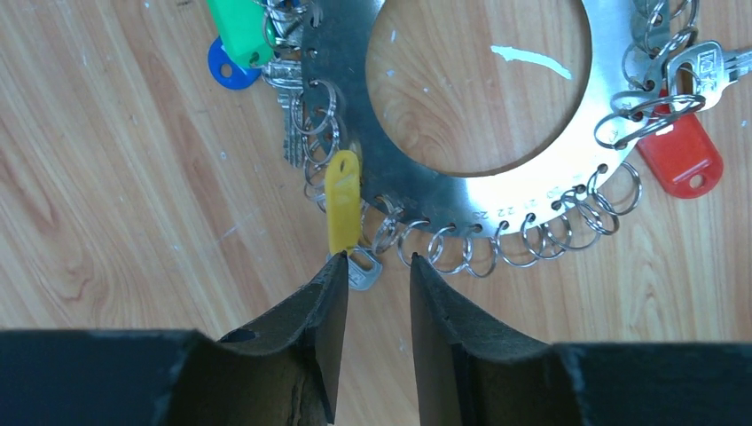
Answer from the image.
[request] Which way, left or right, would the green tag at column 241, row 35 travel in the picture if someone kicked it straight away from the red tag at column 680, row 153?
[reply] Left.
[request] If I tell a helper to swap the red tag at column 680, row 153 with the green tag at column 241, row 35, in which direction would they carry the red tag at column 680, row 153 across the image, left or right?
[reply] Left.
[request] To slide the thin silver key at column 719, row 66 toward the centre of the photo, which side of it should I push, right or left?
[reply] Right.
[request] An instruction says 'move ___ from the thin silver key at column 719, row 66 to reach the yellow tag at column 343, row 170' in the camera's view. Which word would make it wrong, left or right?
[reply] Right.
